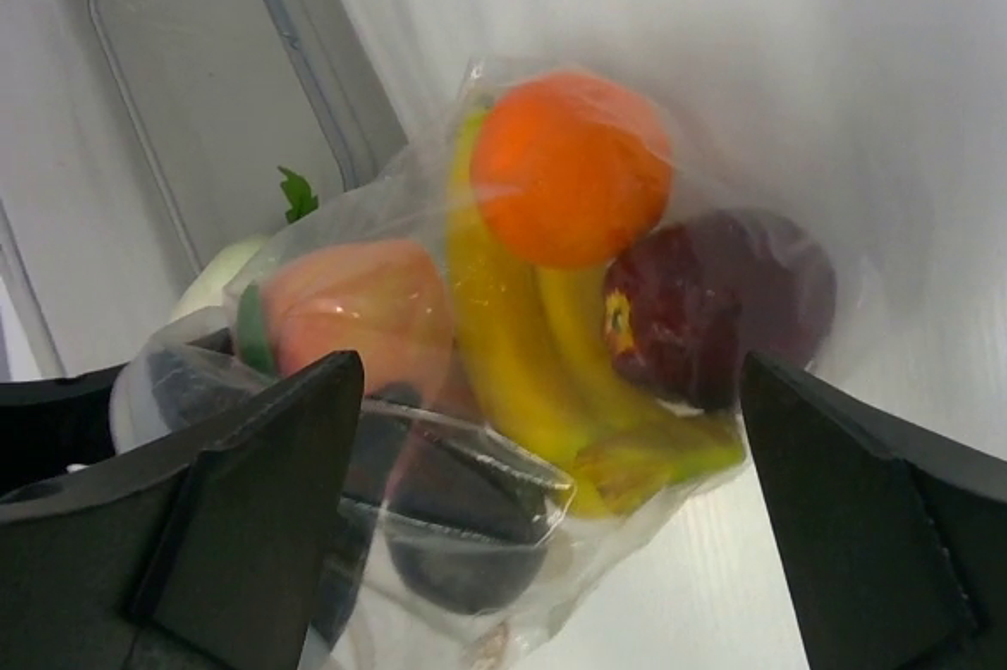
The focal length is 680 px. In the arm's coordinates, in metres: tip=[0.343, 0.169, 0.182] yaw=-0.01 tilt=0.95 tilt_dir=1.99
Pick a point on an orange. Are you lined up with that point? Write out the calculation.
Orange: at (571, 172)
Where the gripper would land if lowered vertically: (682, 327)
Offset right in the image ≈ -0.038 m
Offset up in the image ≈ 0.053 m
Image right, in the arm's axes = (cos(yaw), sin(yaw)) = (cos(-0.01), sin(-0.01)) = (1.000, -0.010)
Image up, in the arm's axes = (-sin(yaw), cos(yaw)) = (0.010, 1.000)
Move = offset right × image right + offset up × image up = -0.038 × (1.000, -0.010) + 0.053 × (0.010, 1.000) = (-0.037, 0.053) m
Target = tip + move = (0.343, 0.169) + (-0.037, 0.053) = (0.306, 0.222) m
Distance to move = √((-0.037)² + 0.053²) = 0.065 m
Lined up (within 0.02 m)? 0.065 ≥ 0.02, so no
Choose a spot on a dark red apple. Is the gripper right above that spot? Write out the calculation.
Dark red apple: at (719, 287)
Where the gripper would land if lowered vertically: (682, 327)
Offset right in the image ≈ 0.010 m
Offset up in the image ≈ 0.013 m
Image right, in the arm's axes = (cos(yaw), sin(yaw)) = (cos(-0.01), sin(-0.01)) = (1.000, -0.010)
Image up, in the arm's axes = (-sin(yaw), cos(yaw)) = (0.010, 1.000)
Move = offset right × image right + offset up × image up = 0.010 × (1.000, -0.010) + 0.013 × (0.010, 1.000) = (0.010, 0.013) m
Target = tip + move = (0.343, 0.169) + (0.010, 0.013) = (0.353, 0.182) m
Distance to move = √(0.010² + 0.013²) = 0.016 m
Lined up (within 0.02 m)? 0.016 < 0.02, so yes
